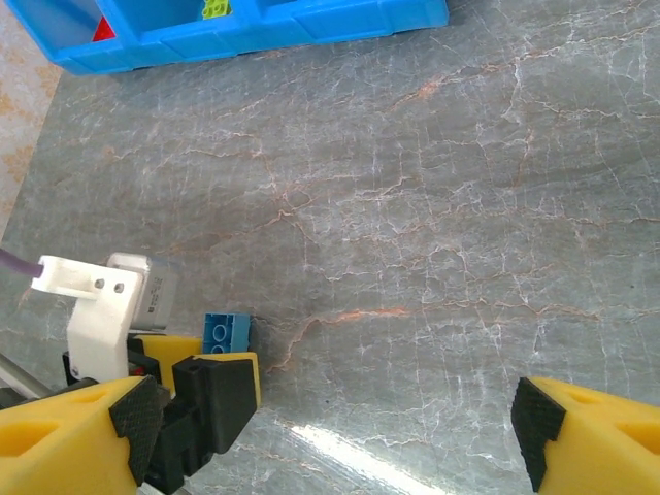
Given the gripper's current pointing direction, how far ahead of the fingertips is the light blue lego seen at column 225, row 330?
About 18.5 cm.
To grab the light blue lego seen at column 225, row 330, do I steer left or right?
I'd say left.
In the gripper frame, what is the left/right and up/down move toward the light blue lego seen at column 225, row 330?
Move 8.6 cm to the left and 12.6 cm down.
